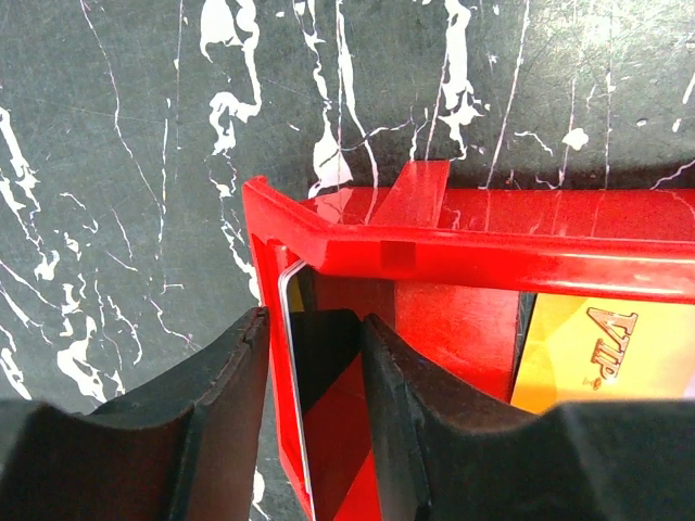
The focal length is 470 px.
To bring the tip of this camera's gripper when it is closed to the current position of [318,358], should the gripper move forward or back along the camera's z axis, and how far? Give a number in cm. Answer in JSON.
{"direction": "back", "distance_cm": 2.2}

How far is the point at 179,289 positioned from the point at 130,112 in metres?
0.08

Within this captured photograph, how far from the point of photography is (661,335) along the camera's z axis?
15.7 cm

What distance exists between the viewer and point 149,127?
181 millimetres

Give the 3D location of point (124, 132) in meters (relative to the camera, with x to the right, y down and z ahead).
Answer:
(-0.090, -0.052, 0.184)

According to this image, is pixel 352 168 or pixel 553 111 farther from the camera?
pixel 352 168

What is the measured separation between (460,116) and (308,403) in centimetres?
10.2

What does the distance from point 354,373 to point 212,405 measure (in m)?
0.07

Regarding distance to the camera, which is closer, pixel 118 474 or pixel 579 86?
pixel 118 474

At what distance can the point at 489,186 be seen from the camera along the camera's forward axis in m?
0.16

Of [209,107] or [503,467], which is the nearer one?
[503,467]

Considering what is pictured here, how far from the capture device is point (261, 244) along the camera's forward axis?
0.428 feet

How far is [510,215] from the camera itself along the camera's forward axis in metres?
0.14

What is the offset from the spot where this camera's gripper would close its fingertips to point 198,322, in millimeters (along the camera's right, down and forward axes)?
(-59, 10, 67)

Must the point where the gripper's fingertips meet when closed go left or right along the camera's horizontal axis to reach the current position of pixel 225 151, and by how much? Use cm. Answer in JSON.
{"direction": "left", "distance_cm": 3.5}

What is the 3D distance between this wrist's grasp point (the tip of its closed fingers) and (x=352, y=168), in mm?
58

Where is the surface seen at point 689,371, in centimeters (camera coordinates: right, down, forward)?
(11.2, 3.7, 15.9)

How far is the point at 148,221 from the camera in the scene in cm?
19.9

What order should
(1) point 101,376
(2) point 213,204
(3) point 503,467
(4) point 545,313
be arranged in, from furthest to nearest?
(1) point 101,376, (2) point 213,204, (4) point 545,313, (3) point 503,467

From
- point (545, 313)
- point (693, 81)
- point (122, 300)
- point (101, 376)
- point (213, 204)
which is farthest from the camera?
point (101, 376)

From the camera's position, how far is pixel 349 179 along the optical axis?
172 millimetres

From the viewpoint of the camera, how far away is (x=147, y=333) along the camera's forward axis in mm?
226

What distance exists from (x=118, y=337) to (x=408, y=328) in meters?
0.15

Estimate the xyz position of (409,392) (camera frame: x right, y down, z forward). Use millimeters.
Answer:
(11, 23, 84)

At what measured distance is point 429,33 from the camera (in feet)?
0.48
